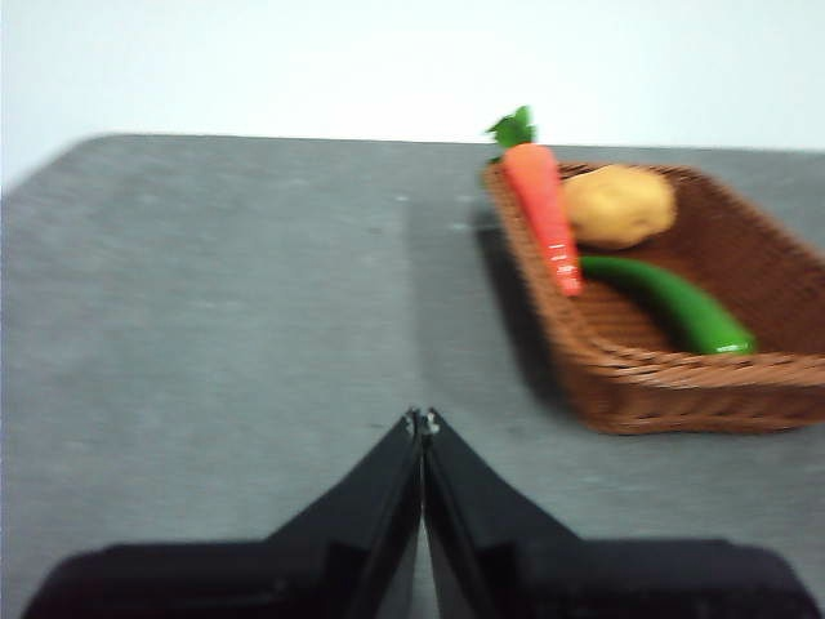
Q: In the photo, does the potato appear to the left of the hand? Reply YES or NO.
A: NO.
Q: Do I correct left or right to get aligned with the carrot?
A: Right.
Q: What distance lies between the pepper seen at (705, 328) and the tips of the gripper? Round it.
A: 25 cm.
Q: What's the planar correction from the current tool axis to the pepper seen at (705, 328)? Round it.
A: Right by 16 cm, down by 5 cm.
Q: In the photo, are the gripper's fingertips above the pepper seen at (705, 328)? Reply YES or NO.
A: NO.
